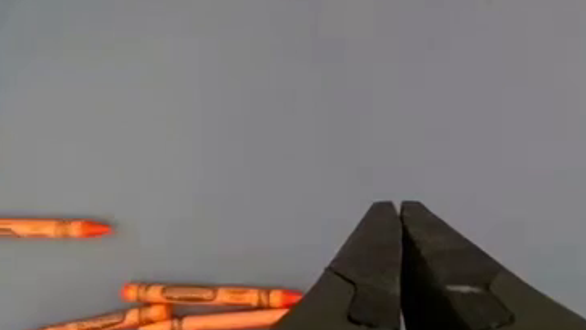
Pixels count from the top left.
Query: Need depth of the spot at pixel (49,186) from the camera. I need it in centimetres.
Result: 26.5cm.
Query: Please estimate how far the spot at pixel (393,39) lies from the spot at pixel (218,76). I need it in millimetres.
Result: 78mm.
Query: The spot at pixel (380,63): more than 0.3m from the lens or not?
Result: Nope.
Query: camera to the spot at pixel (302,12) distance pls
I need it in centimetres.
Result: 22.4cm.
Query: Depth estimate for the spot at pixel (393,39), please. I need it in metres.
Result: 0.219m.
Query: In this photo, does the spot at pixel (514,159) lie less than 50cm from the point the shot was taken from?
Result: Yep.
